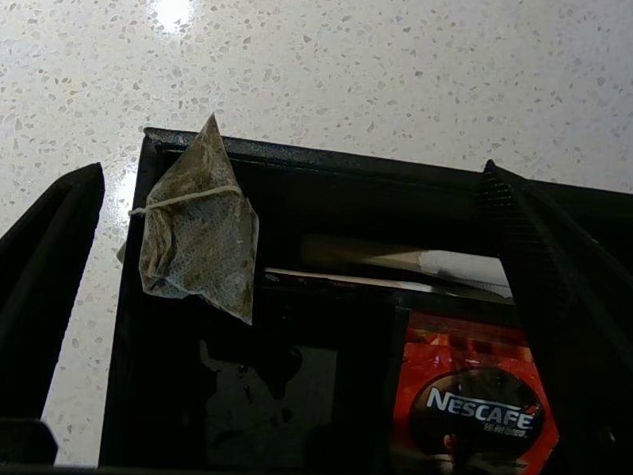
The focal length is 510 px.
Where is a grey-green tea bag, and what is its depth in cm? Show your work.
Pixel: (198, 234)
Edge pixels: (189, 294), (202, 127)
Apparent size = sqrt((202 - 189)**2 + (294 - 127)**2) = 168 px
Real size ~ 4.5 cm
Depth = focal length * real size / apparent size = 510 * 4.5 / 168 = 13.7 cm
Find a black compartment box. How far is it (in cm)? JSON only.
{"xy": [346, 168], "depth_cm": 15.3}
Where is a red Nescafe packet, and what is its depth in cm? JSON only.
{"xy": [472, 407], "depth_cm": 17.5}
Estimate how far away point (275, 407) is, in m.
0.215
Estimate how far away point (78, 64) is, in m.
0.252
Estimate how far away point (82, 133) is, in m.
0.244
